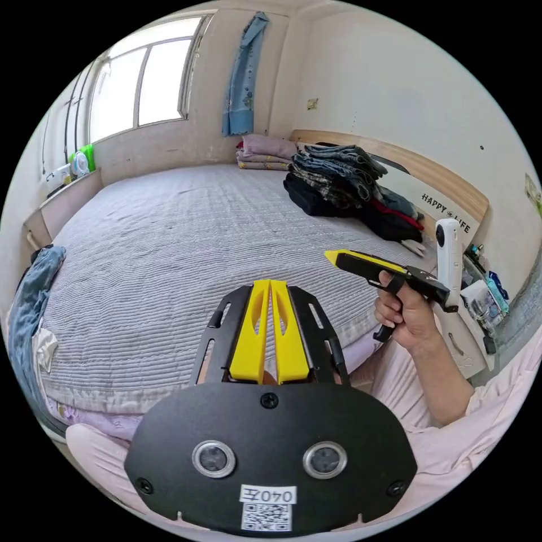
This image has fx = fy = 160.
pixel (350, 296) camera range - 46.0cm
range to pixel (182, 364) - 26.1cm
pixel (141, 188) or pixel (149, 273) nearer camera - Pixel (149, 273)
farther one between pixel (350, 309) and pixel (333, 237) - Pixel (333, 237)
